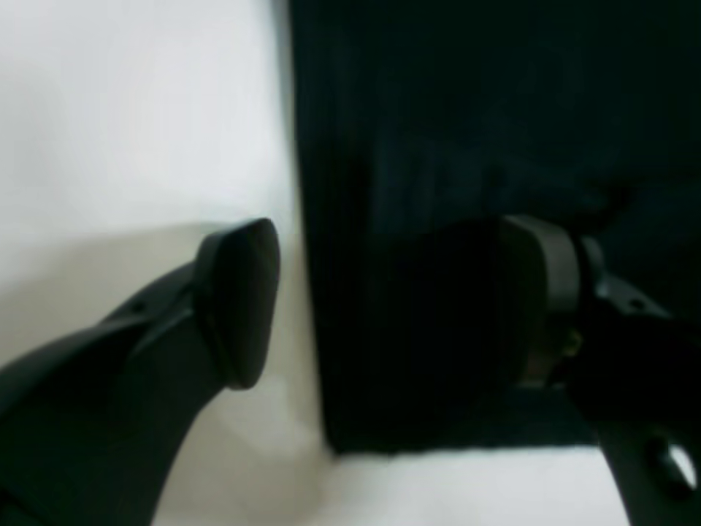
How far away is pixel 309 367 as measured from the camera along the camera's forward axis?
0.434 feet

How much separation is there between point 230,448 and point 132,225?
0.080 meters

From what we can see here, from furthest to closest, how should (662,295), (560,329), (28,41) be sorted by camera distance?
(28,41)
(662,295)
(560,329)

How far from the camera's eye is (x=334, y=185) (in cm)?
11.9

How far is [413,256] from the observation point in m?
0.116

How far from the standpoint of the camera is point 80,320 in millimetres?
139

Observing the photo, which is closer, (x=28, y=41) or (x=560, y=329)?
(x=560, y=329)

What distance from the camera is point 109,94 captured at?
0.494 feet

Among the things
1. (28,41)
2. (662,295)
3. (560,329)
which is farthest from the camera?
(28,41)

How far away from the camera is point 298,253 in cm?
11.9

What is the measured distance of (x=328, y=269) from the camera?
0.388 ft

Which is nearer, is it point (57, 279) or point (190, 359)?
point (190, 359)

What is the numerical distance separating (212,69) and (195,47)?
0.035 ft

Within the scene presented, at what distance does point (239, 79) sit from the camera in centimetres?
14.6

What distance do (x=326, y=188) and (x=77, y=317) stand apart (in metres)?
0.093

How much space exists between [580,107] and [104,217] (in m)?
0.161

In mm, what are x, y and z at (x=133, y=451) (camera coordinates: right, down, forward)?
(-37, 32, 72)

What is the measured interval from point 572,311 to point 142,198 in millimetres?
137

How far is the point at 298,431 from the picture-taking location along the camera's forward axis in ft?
0.431

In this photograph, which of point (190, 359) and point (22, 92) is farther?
point (22, 92)

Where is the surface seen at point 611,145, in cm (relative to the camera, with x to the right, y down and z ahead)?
(8.3, -3.7, 11.8)

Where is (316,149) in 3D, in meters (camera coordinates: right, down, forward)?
(-0.010, -0.034, 0.121)

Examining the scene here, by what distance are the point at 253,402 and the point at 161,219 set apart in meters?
0.068
